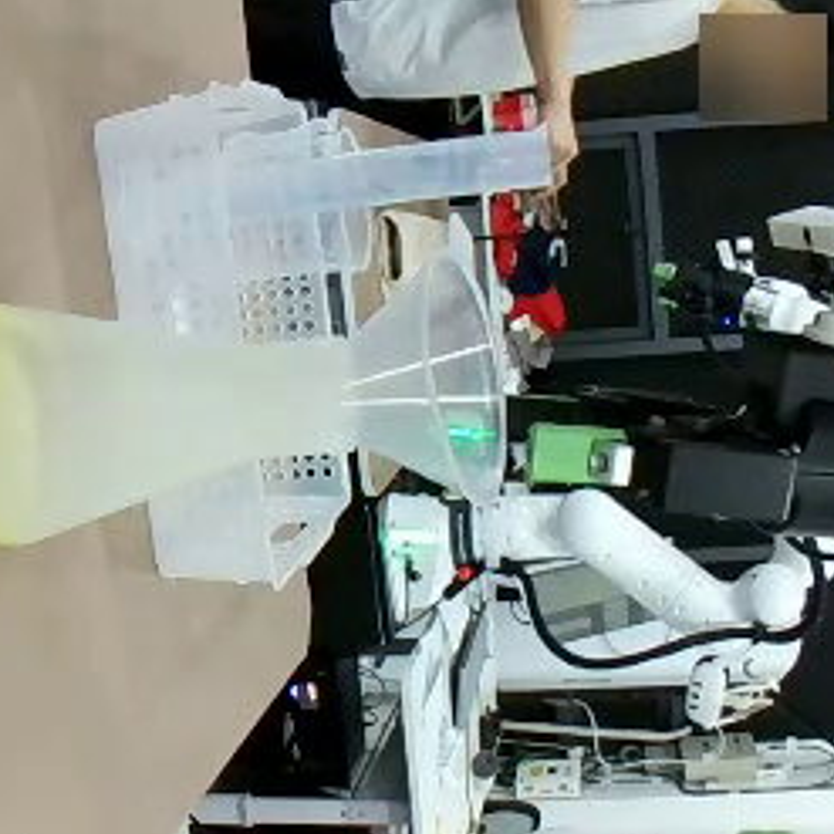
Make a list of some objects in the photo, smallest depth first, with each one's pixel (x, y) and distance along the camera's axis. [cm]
- white plastic basket: [180, 261]; 64.7 cm
- clear plastic funnel: [457, 167]; 67.0 cm

